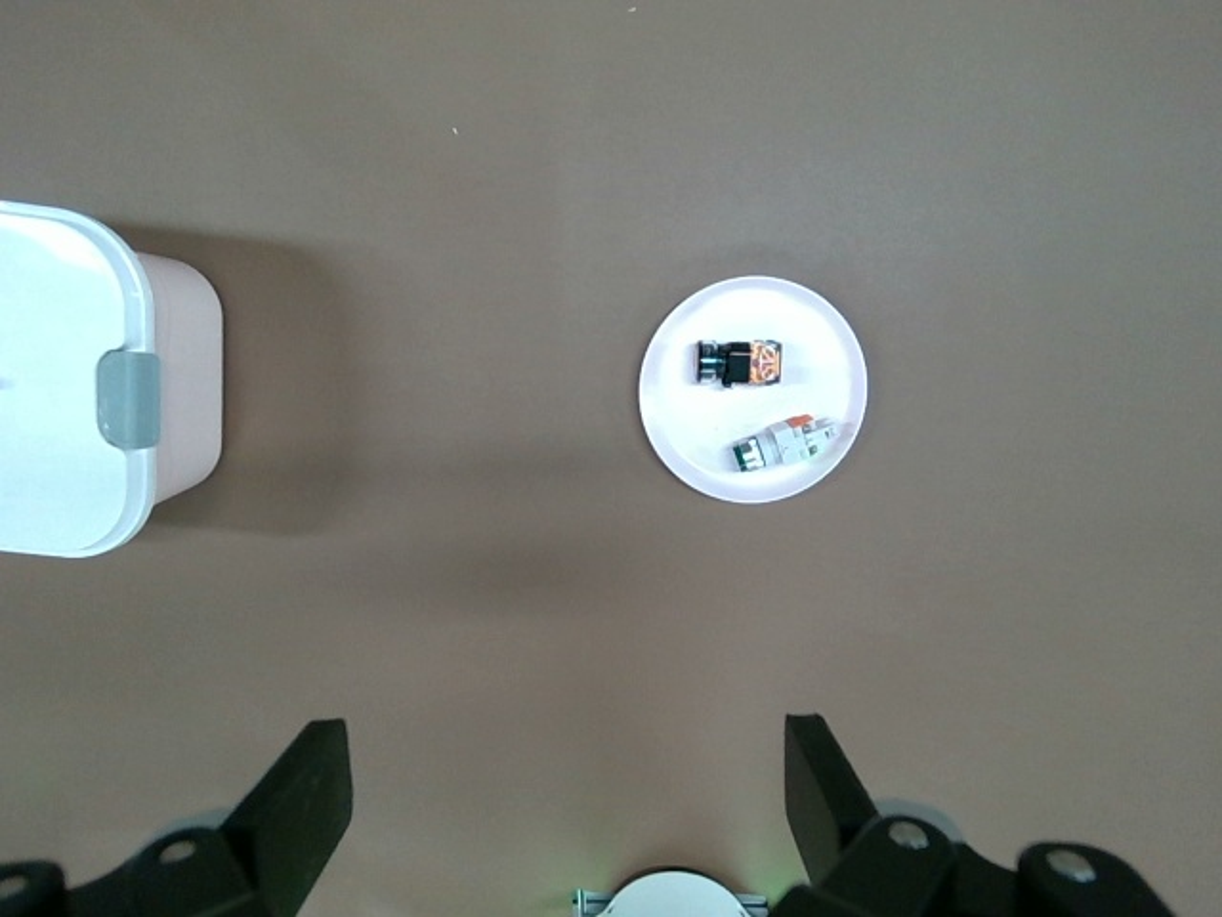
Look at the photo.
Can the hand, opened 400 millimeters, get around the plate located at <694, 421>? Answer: yes
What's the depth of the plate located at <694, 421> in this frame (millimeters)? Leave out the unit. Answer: 621
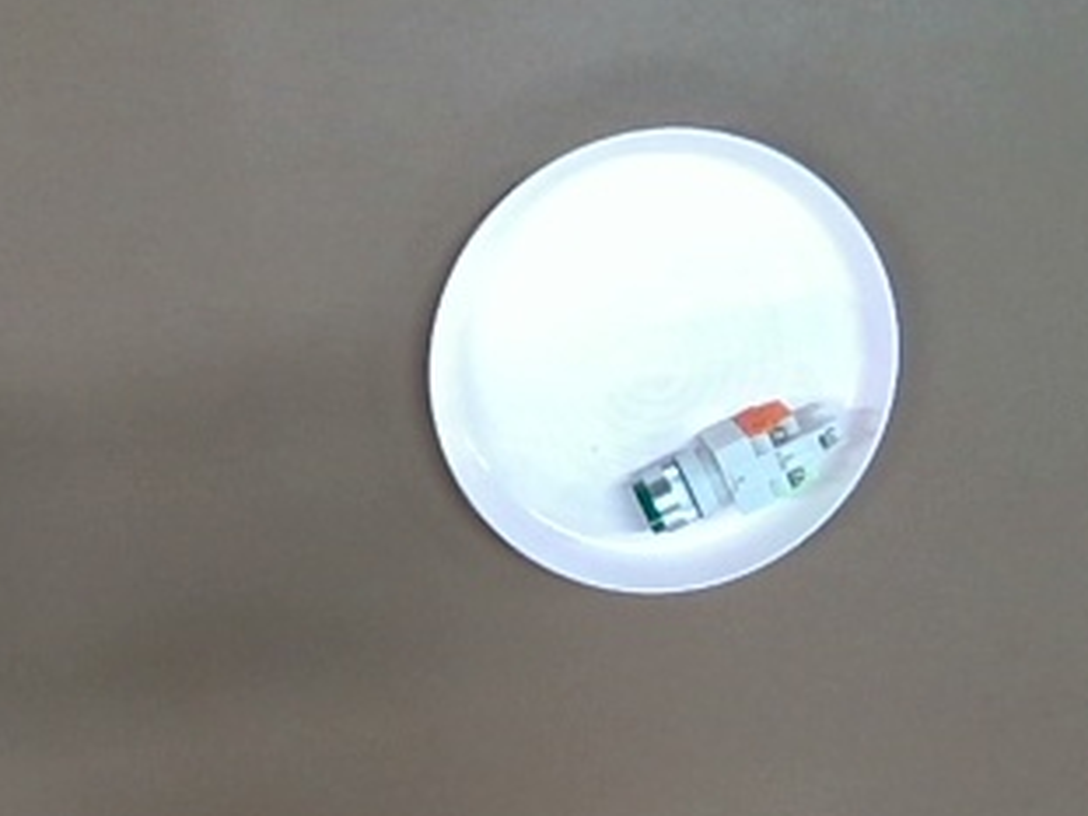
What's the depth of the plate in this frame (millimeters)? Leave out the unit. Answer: 540
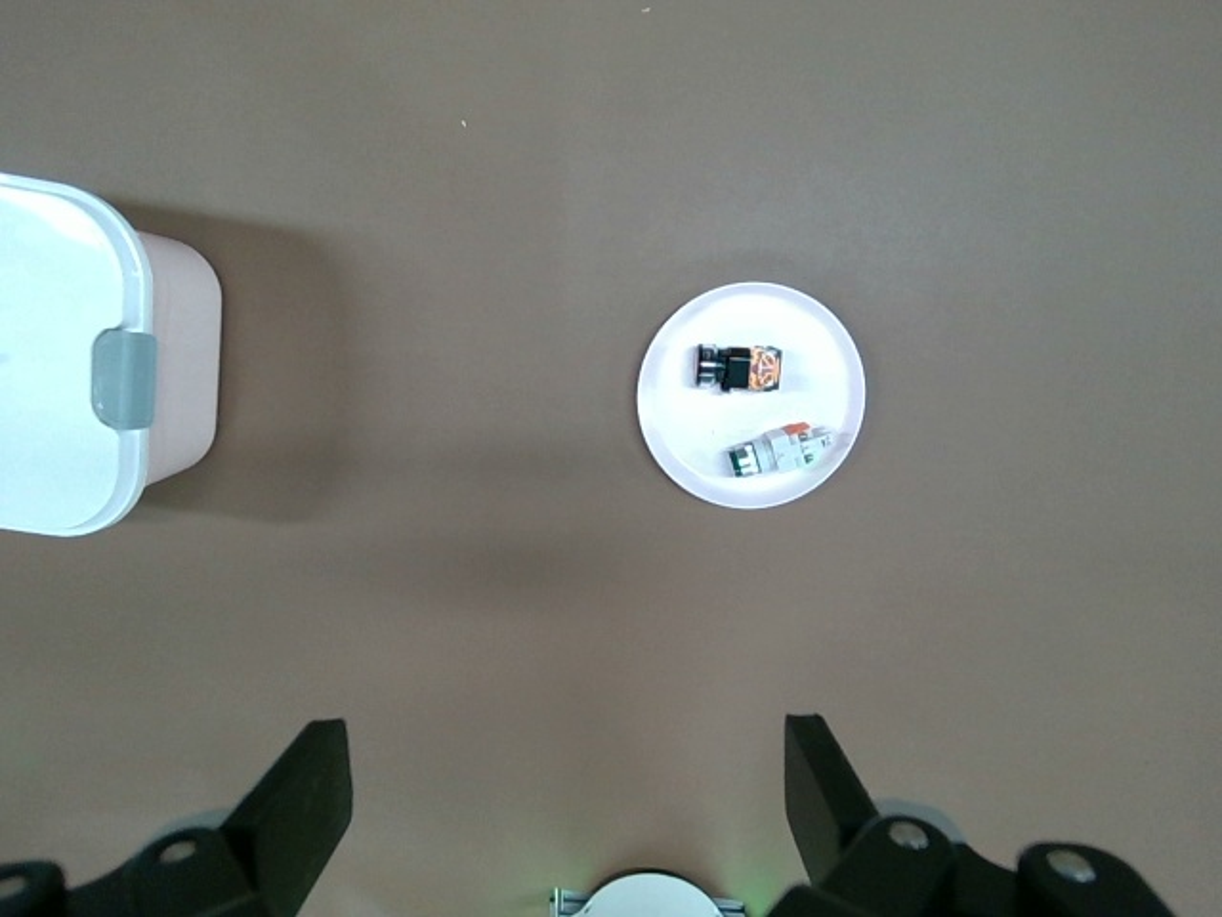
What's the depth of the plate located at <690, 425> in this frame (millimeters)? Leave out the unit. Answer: 621
